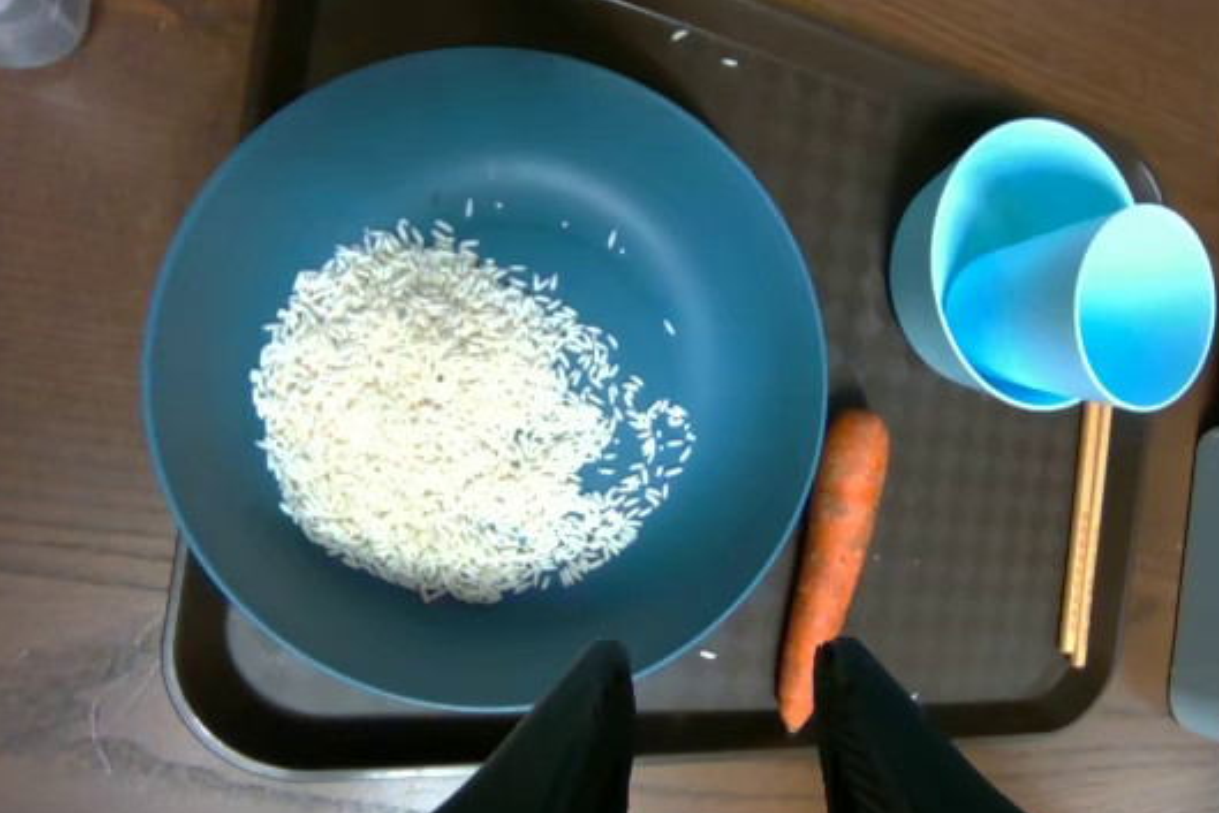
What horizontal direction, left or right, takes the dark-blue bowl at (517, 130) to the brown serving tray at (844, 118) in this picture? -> right
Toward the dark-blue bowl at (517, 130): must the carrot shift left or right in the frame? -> left
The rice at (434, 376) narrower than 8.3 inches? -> yes
